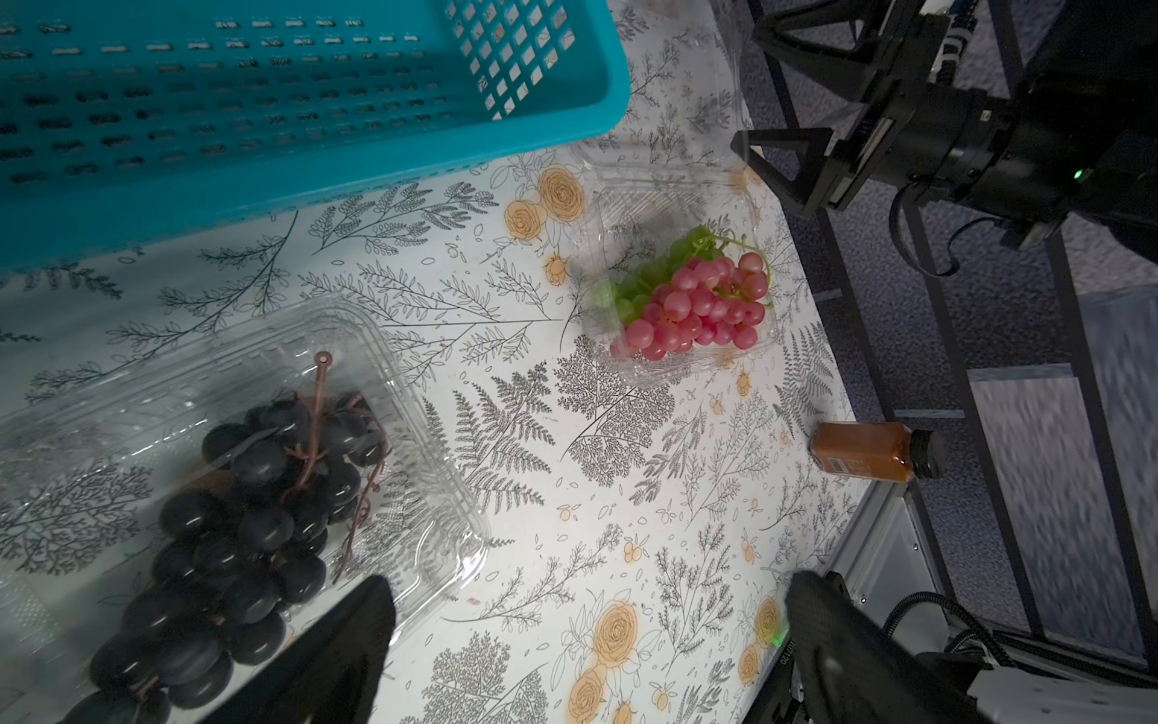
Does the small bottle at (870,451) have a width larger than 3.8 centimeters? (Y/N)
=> Y
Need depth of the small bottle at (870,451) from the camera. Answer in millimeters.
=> Estimated at 401 millimeters.
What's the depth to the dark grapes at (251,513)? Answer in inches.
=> About 6.4 inches.
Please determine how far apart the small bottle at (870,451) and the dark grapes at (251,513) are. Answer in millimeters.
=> 480 millimeters or so.
